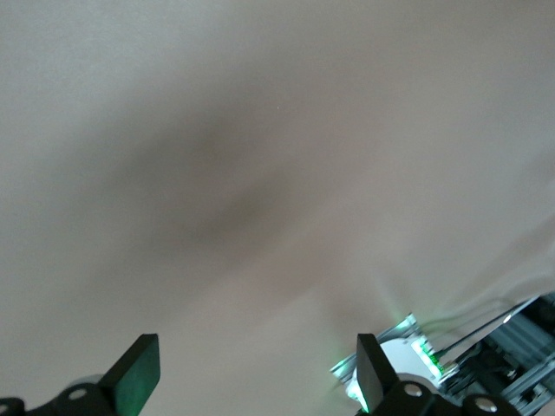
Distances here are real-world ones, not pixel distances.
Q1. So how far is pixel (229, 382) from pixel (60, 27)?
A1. Just about 546 mm.

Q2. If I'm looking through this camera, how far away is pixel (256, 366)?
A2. Its depth is about 577 mm.

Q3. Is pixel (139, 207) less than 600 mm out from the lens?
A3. Yes

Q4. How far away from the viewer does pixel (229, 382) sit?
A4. Estimated at 573 mm.

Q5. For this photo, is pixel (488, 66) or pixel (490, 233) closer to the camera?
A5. It's pixel (488, 66).

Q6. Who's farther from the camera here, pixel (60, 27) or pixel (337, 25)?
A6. Looks like pixel (337, 25).

